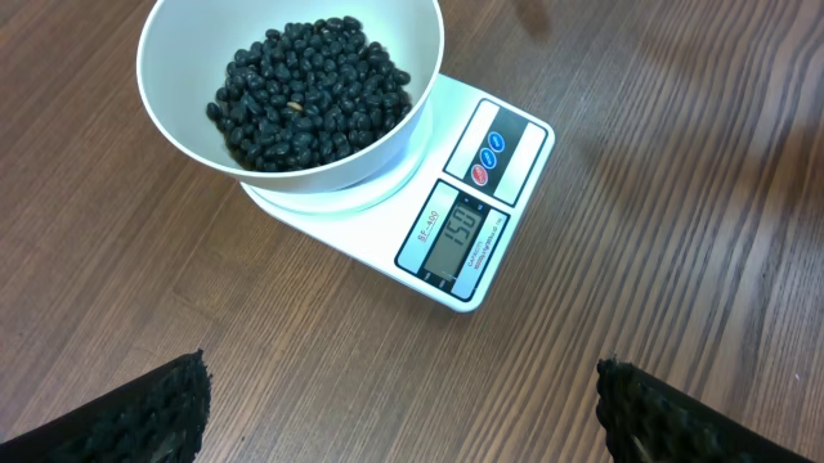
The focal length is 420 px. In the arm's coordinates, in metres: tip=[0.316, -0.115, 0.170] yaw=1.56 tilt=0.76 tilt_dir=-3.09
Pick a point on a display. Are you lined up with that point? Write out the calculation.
Display: at (465, 220)
Going straight down, the gripper lands at: (427, 369)
Error right in the image ≈ 0.026 m
Error up in the image ≈ 0.096 m
Image right, in the arm's axes = (cos(yaw), sin(yaw)) = (cos(1.56), sin(1.56)) = (0.011, 1.000)
Image up, in the arm's axes = (-sin(yaw), cos(yaw)) = (-1.000, 0.011)
Move = error right × image right + error up × image up = 0.026 × (0.011, 1.000) + 0.096 × (-1.000, 0.011) = (-0.096, 0.027) m
Target = tip + move = (0.316, -0.115) + (-0.096, 0.027) = (0.220, -0.088) m
Distance to move = √((-0.096)² + 0.027²) = 0.100 m
Lined up (within 0.02 m)? 0.100 ≥ 0.02, so no
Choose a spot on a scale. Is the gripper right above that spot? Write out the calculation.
Scale: at (421, 220)
Going straight down, the gripper lands at: (427, 369)
Error right in the image ≈ -0.003 m
Error up in the image ≈ 0.095 m
Image right, in the arm's axes = (cos(yaw), sin(yaw)) = (cos(1.56), sin(1.56)) = (0.011, 1.000)
Image up, in the arm's axes = (-sin(yaw), cos(yaw)) = (-1.000, 0.011)
Move = error right × image right + error up × image up = -0.003 × (0.011, 1.000) + 0.095 × (-1.000, 0.011) = (-0.095, -0.002) m
Target = tip + move = (0.316, -0.115) + (-0.095, -0.002) = (0.221, -0.117) m
Distance to move = √((-0.095)² + (-0.002)²) = 0.095 m
Lined up (within 0.02 m)? 0.095 ≥ 0.02, so no
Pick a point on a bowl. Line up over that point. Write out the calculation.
Bowl: at (196, 30)
Going straight down, the gripper lands at: (427, 369)
Error right in the image ≈ -0.141 m
Error up in the image ≈ 0.198 m
Image right, in the arm's axes = (cos(yaw), sin(yaw)) = (cos(1.56), sin(1.56)) = (0.011, 1.000)
Image up, in the arm's axes = (-sin(yaw), cos(yaw)) = (-1.000, 0.011)
Move = error right × image right + error up × image up = -0.141 × (0.011, 1.000) + 0.198 × (-1.000, 0.011) = (-0.200, -0.139) m
Target = tip + move = (0.316, -0.115) + (-0.200, -0.139) = (0.116, -0.254) m
Distance to move = √((-0.200)² + (-0.139)²) = 0.244 m
Lined up before moving (within 0.02 m)? 0.244 ≥ 0.02, so no
